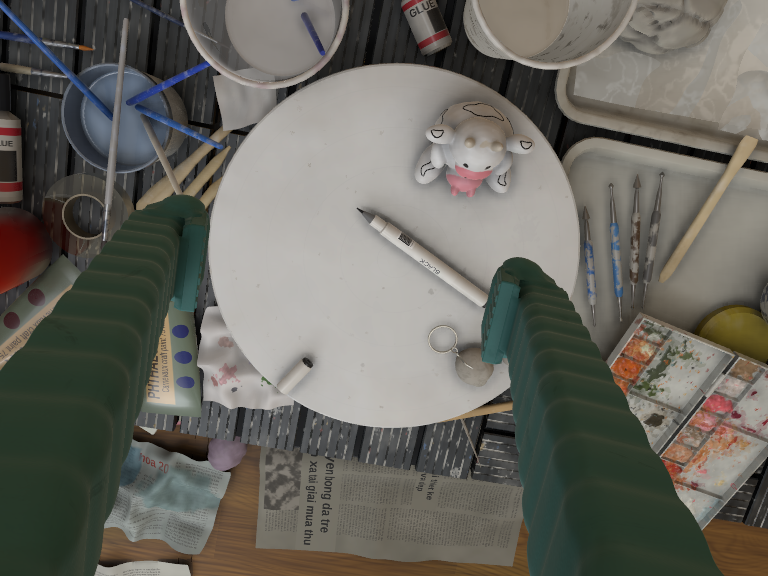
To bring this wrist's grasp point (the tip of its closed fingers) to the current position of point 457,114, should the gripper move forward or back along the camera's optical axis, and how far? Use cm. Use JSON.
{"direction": "forward", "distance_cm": 12.7}

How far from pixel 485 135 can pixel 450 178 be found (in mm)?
57

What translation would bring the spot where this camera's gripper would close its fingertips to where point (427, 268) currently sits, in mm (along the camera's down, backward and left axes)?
(-10, -188, -50)

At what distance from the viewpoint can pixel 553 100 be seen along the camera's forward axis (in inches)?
20.61

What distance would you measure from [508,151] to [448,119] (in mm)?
48

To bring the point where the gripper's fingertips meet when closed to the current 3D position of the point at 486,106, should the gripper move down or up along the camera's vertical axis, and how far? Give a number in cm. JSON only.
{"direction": "up", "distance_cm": 12.0}

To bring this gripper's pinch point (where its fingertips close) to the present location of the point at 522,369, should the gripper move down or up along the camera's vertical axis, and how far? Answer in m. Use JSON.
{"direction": "down", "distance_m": 0.033}

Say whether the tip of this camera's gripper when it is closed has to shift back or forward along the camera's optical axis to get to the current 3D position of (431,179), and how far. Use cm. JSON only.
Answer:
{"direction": "forward", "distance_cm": 16.5}

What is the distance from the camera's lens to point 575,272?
503 mm

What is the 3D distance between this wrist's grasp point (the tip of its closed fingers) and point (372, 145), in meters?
0.20

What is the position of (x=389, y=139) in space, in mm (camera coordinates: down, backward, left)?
(-111, -471, -4)

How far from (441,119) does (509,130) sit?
4.8 centimetres

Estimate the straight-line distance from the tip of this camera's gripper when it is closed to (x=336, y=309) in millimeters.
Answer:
205

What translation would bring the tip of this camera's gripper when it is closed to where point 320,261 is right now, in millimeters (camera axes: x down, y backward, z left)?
(-16, -192, 33)

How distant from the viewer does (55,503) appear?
82mm

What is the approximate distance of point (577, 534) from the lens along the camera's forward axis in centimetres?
10.5

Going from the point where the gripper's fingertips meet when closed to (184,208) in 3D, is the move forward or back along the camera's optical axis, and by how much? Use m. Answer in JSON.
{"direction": "back", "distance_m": 0.026}

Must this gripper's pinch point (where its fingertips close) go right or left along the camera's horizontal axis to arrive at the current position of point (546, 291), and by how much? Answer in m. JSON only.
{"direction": "right", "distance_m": 0.088}

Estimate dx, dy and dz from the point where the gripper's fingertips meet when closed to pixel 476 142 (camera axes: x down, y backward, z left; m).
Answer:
(-0.089, -0.105, -0.076)

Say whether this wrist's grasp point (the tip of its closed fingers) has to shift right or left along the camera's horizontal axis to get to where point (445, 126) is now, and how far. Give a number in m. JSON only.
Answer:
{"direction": "right", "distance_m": 0.057}
